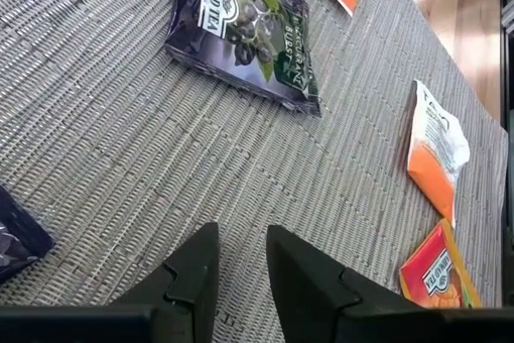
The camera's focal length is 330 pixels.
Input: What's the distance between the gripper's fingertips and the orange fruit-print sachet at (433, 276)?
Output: ~0.131 m
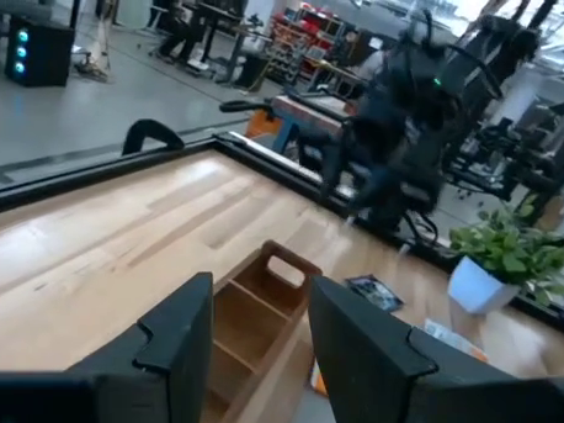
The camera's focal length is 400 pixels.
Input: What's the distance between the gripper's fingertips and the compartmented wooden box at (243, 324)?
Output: ~0.268 m
